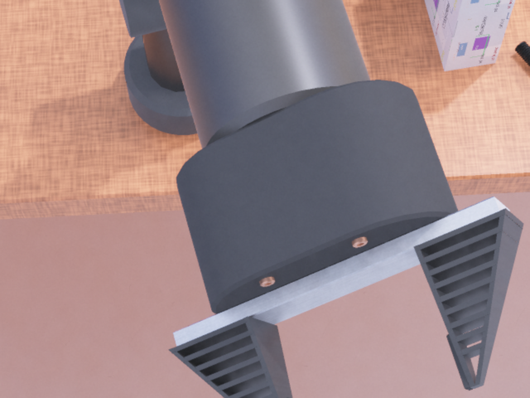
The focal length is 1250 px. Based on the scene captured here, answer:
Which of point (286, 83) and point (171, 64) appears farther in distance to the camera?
point (171, 64)

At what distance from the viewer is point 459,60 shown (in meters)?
0.870

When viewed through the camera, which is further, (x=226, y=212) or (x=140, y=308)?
(x=140, y=308)

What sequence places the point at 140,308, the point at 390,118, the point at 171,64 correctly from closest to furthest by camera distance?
the point at 390,118 < the point at 171,64 < the point at 140,308

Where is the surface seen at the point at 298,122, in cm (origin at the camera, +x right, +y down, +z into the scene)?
(1.1, -2.5, 41.0)

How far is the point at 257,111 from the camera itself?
415mm

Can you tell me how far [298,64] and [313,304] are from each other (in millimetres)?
82

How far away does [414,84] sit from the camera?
0.877 m

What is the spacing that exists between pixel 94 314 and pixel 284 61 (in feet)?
3.498

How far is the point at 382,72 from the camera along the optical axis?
2.892ft

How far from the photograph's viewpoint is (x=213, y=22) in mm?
429

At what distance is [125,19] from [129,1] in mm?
36

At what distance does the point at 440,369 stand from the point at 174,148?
0.660 m

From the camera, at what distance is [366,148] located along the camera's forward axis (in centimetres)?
40.1

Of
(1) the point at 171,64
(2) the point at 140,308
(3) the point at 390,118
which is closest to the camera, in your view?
(3) the point at 390,118

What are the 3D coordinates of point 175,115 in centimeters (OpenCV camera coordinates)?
(-6.0, -5.5, 83.3)

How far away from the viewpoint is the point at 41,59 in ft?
2.910

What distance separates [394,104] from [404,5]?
50.7cm

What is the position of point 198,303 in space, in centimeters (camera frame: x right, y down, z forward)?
(-7.7, 12.1, 145.3)

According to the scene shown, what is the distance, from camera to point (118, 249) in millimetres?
1481

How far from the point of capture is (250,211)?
1.346ft

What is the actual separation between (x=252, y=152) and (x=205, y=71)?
0.117 feet
